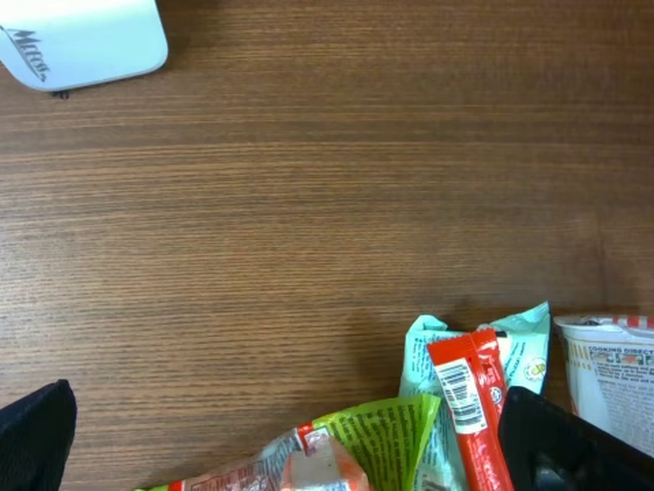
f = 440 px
**Estimate how far from the lens point (609, 105) is.**
0.308 metres

**What's the depth to point (220, 379)?**
0.240 metres

**Which is at a greater distance from the camera, point (100, 250) or point (484, 92)?**
point (484, 92)

**Please report the distance between the lens and point (203, 296).**
0.247 metres

**How far from the camera would you say point (371, 343) is?**
0.255 metres

